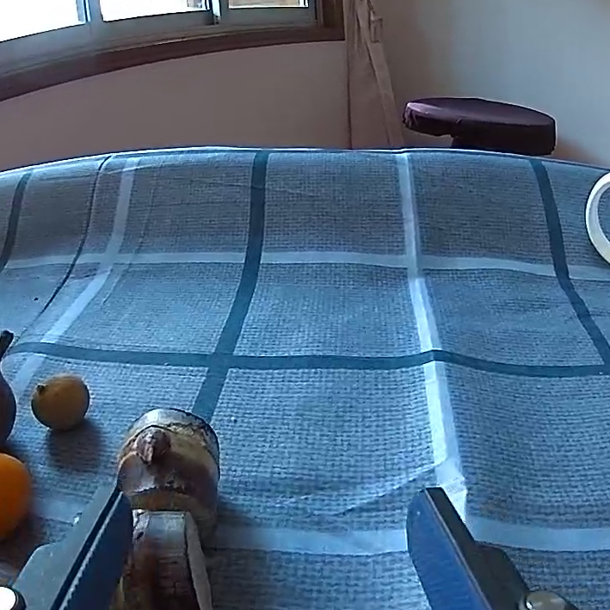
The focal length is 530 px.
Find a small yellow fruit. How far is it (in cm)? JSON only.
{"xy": [62, 397], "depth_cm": 22.1}
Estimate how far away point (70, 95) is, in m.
1.20
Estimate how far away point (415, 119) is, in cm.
175.4
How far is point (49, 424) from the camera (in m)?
0.22
